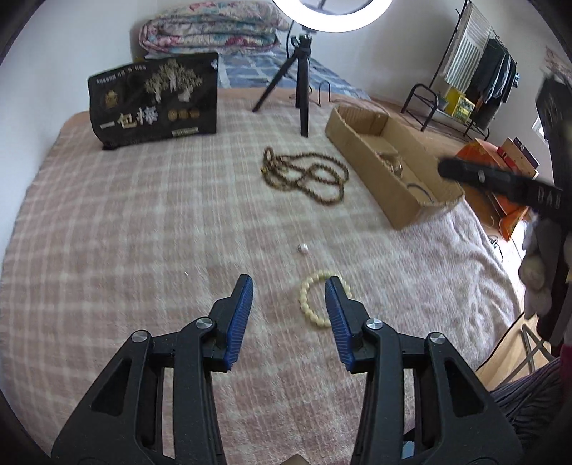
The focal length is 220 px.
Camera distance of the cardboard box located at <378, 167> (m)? 0.291
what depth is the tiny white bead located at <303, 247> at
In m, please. 0.245
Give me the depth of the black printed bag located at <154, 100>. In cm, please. 26.9
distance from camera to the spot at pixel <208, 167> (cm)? 29.9
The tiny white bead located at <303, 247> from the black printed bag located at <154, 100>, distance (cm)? 32.9
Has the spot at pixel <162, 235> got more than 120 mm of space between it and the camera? yes
